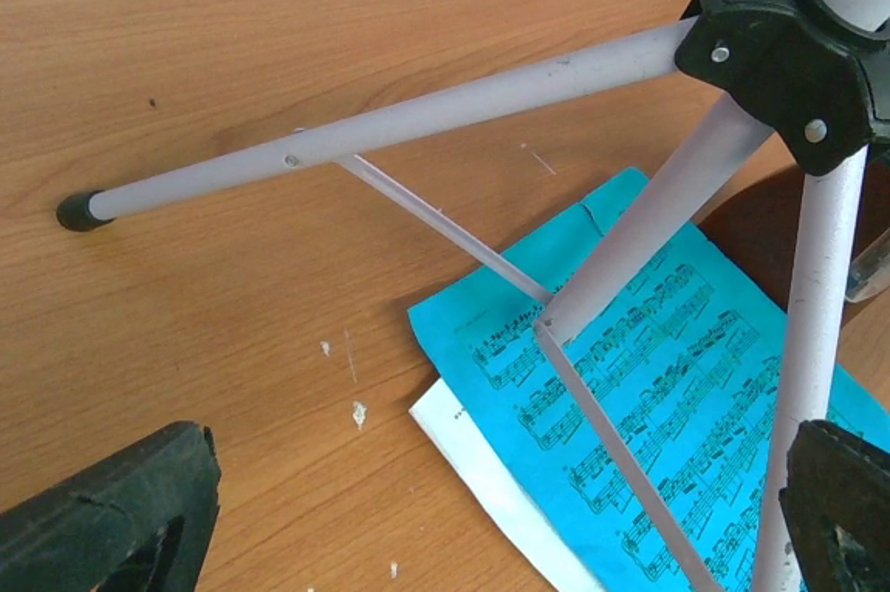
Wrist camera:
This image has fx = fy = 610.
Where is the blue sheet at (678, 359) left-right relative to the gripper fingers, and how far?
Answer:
right: 0.11m
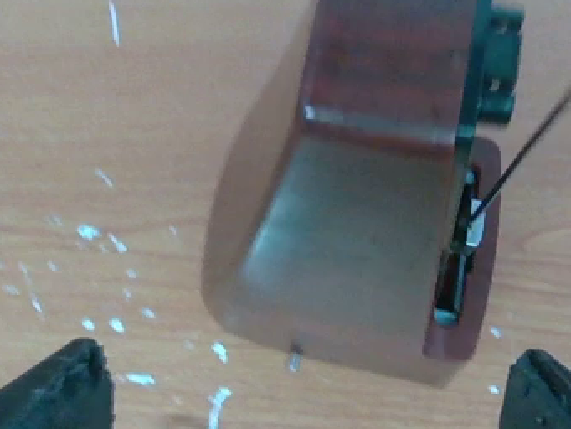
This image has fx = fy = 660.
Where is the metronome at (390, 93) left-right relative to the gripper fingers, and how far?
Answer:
right: 0.01m
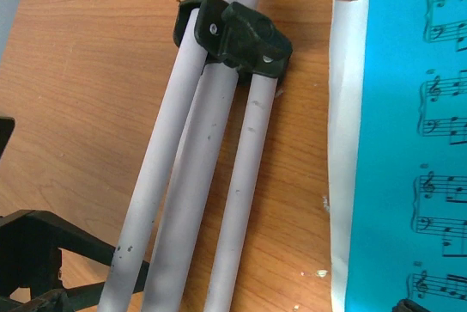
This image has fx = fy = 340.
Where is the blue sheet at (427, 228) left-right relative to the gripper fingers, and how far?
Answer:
right: 0.08m
